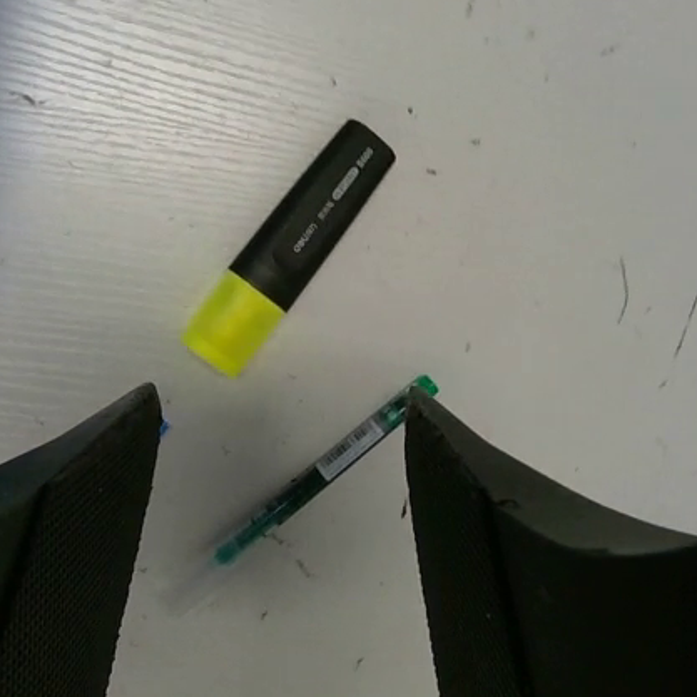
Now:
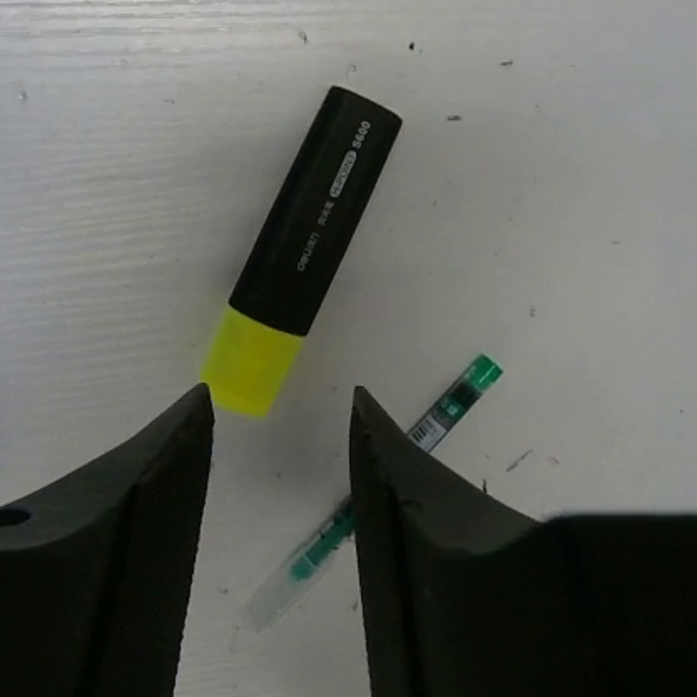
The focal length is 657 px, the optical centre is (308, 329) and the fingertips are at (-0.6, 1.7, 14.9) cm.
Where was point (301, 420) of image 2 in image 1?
[258, 398]
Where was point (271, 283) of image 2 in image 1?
[270, 257]
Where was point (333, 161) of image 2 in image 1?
[339, 171]
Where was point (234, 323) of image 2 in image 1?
[229, 285]
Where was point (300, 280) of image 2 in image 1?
[293, 260]
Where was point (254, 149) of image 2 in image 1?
[277, 151]
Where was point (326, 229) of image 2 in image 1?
[323, 223]
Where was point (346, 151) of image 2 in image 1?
[351, 167]
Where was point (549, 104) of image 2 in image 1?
[501, 182]
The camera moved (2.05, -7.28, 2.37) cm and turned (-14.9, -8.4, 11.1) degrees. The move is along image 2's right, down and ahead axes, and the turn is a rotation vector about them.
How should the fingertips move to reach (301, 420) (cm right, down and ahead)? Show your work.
Match in image 1: (258, 398)
Lens distortion: small
Corrected for the turn = (258, 398) rotated by (14.9, 8.4, -11.1) degrees = (352, 226)
Parallax in y = 226 − 420 = -194 px
Pixels from centre = 226 − 329 = -103 px
Depth = (focal length × move down − pixels from centre × move ahead) / parallax = (657 × (-7.28) − (-103) × 2.37) / (-194) = (-4782.96 − (-244.11)) / (-194) = -4538.85 / (-194) = 23.4 cm
Right of the camera = (x − centre x) × depth / focal length = (301 − 308) × 23.4 / 657 = -0.2 cm
Down from the camera = (y − centre y) × depth / focal length = (420 − 329) × 23.4 / 657 = 3.2 cm
From the fingertips = (right, down, depth) − fingertips = (-0.2, 3.2, 23.4) − (-0.6, 1.7, 14.9) = (0.4, 1.5, 8.5) cm
Between the fingers? no
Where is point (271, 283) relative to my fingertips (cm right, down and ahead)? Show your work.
Match in image 1: (270, 257)
Lens distortion: small
Corrected for the turn = (270, 257) rotated by (14.9, 8.4, -11.1) degrees = (336, 75)
Parallax in y = 75 − 283 = -208 px
Pixels from centre = 75 − 329 = -254 px
Depth = (focal length × move down − pixels from centre × move ahead) / parallax = (657 × (-7.28) − (-254) × 2.37) / (-208) = (-4782.96 − (-601.98)) / (-208) = -4180.98 / (-208) = 20.1 cm
Right of the camera = (x − centre x) × depth / focal length = (271 − 308) × 20.1 / 657 = -1.1 cm
Down from the camera = (y − centre y) × depth / focal length = (283 − 329) × 20.1 / 657 = -1.4 cm
From the fingertips = (right, down, depth) − fingertips = (-1.1, -1.4, 20.1) − (-0.6, 1.7, 14.9) = (-0.5, -3.1, 5.2) cm
Between the fingers? no
